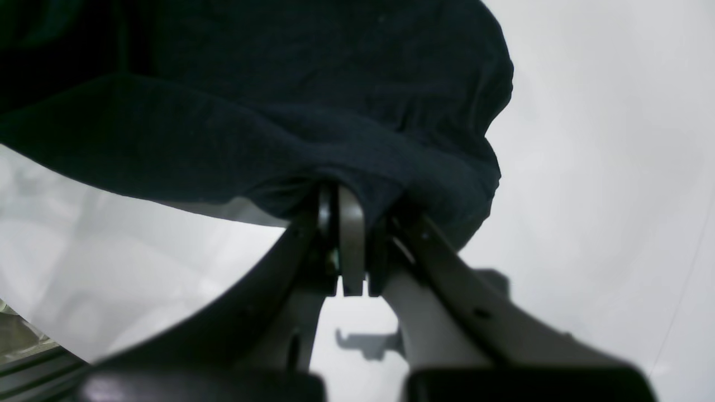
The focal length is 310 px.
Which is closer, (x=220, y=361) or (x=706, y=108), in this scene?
(x=220, y=361)

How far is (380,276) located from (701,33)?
1.215 ft

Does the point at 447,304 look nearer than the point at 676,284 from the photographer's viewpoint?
Yes

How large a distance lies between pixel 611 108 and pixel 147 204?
41.9 cm

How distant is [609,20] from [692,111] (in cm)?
10.4

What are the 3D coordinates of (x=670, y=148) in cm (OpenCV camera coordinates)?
(26.2, -4.4, 25.4)

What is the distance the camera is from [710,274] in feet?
0.808

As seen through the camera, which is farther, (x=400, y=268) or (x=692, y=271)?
(x=692, y=271)

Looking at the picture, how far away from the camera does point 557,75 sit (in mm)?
263

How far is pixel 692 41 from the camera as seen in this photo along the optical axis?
0.842 feet

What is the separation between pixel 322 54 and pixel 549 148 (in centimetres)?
20.3

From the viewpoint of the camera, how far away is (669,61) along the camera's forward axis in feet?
0.844

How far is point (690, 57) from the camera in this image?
0.841 feet

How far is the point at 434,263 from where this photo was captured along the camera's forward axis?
2.85 inches

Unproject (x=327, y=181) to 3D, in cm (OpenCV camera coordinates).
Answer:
(-1.0, -0.7, 10.3)

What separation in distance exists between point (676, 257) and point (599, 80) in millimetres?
161

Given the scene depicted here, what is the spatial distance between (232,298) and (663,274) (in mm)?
337

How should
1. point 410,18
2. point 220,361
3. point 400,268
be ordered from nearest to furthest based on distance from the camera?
point 220,361
point 400,268
point 410,18

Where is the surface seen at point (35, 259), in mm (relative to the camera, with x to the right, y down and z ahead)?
(-307, 55, 286)

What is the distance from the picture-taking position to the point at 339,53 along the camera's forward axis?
0.227 meters

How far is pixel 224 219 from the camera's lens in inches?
10.84

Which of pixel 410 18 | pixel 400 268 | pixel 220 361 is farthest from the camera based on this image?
pixel 410 18

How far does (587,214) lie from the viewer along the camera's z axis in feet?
0.838
